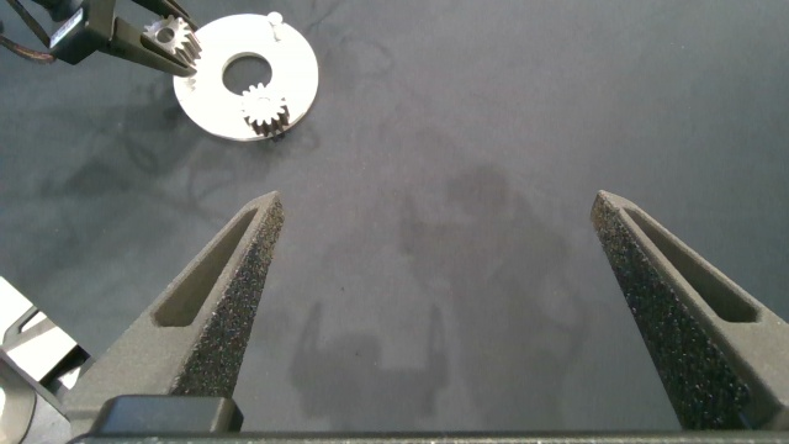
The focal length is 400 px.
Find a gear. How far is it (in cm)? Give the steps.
Pixel: (264, 106)
Edges: (244, 117), (285, 103)
Span in pixels = √((285 - 244)² + (117 - 103)²) = 43 px
Real span ≈ 3.8 cm
Distance = focal length · real span / span in pixels = 400 · 3.8 / 43 = 35.3 cm
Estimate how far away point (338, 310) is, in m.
0.356
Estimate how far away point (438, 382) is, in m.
0.349
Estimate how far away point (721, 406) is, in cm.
7.3
